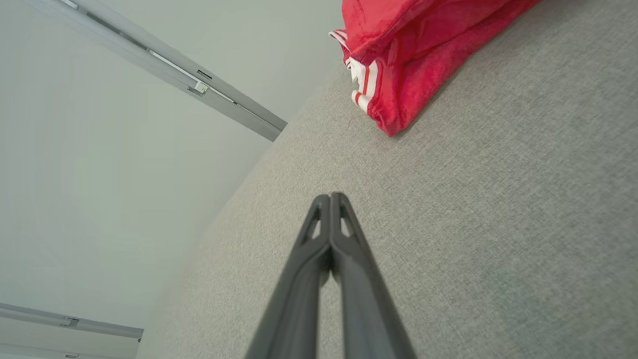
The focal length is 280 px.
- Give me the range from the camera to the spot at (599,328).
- Depth: 10.2 cm.
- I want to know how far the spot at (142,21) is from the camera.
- Estimated at 56.1 cm.
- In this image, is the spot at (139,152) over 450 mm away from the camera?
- yep
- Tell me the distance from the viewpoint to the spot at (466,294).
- About 14.0 cm from the camera.
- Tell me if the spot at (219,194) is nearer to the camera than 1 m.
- yep
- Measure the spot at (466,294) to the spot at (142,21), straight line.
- Just about 71.3 cm.
